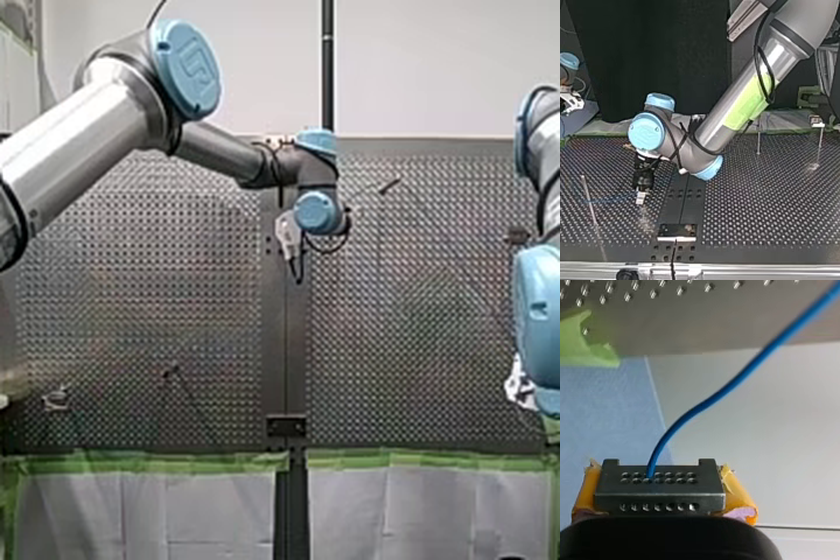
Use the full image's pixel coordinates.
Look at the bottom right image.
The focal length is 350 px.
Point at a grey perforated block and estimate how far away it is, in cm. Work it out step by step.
Pixel: (661, 484)
Edge pixels: (596, 487), (722, 487)
Size in pixels = 722 - 596 = 126 px
Physical size: about 4.0 cm
Distance = focal length * physical size / size in pixels = 350 * 4.0 / 126 = 11.1 cm
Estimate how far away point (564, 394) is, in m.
0.421
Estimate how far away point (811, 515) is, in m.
0.648
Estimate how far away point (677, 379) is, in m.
0.374
